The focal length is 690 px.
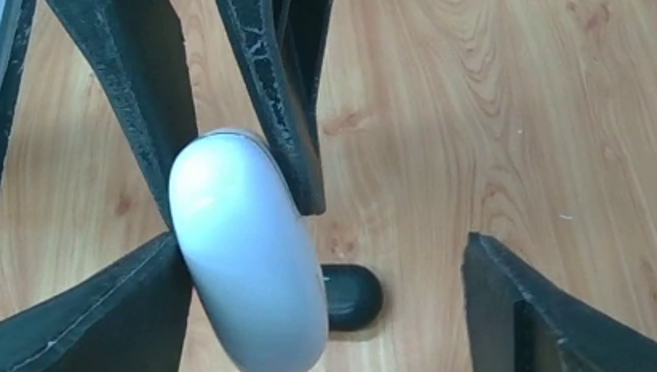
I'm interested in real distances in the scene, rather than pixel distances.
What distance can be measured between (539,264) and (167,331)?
0.966ft

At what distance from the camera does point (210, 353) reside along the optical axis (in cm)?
42.4

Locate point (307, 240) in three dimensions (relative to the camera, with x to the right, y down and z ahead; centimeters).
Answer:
(-0.4, 1.1, 14.0)

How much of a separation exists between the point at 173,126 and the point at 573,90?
0.33 meters

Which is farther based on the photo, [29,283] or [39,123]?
[39,123]

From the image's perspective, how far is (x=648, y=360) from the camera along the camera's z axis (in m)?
0.08

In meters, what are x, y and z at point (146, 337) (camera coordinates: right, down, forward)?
(-0.031, 0.026, 0.119)

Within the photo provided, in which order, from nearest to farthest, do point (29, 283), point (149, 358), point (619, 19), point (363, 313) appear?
point (149, 358) < point (363, 313) < point (619, 19) < point (29, 283)

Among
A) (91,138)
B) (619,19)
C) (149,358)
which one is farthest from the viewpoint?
(91,138)

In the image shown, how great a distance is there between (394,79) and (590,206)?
0.528 feet

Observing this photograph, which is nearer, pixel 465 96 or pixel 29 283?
pixel 465 96

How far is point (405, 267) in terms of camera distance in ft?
1.34

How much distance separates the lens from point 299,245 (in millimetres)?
136

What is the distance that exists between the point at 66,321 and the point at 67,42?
56.3cm

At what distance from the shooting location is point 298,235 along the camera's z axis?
136 mm

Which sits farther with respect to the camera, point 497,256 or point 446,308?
point 446,308

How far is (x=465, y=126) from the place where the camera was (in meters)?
0.44

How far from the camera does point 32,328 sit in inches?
3.70

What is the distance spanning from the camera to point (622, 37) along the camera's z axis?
43.3cm

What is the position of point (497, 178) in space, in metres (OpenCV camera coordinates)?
(0.104, -0.005, 0.416)

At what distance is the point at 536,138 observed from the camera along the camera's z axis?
42.0cm

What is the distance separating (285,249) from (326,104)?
14.06 inches

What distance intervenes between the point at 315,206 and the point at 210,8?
1.482 feet
